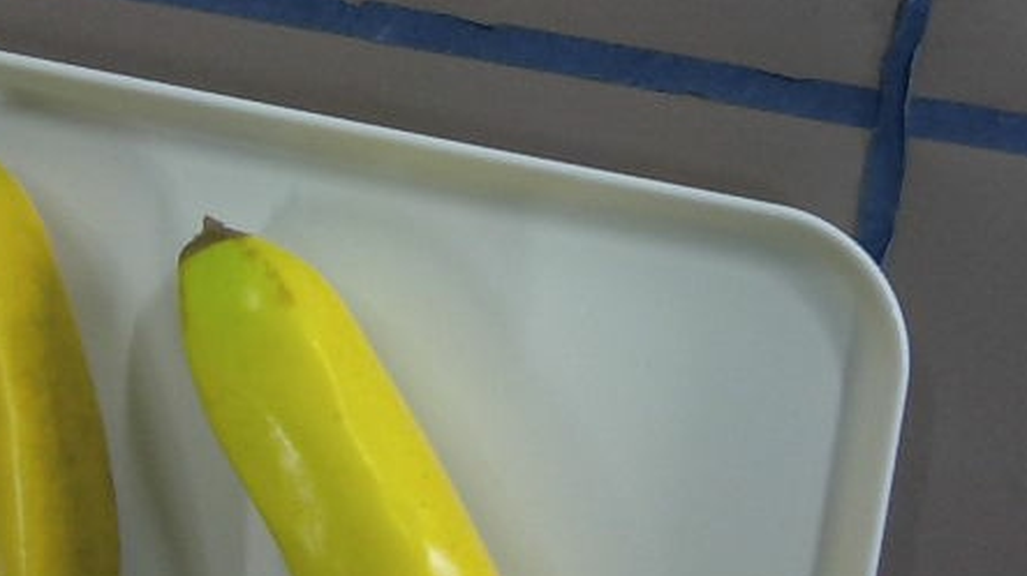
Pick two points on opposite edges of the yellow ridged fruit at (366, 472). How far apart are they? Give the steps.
Real size ≈ 3.4 cm
Endpoints: (263, 517), (429, 445)
Apparent size = √((429 − 263)² + (517 − 445)²) = 181 px
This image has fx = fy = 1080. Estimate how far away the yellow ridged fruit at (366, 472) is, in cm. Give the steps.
Depth = focal length × real size ÷ apparent size = 1080 × 3.4 ÷ 181 = 20.3 cm
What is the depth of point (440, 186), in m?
0.251
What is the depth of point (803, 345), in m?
0.246
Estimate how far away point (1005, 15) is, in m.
0.259
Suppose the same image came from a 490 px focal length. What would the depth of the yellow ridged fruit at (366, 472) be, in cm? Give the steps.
Depth = focal length × real size ÷ apparent size = 490 × 3.4 ÷ 181 = 9.2 cm
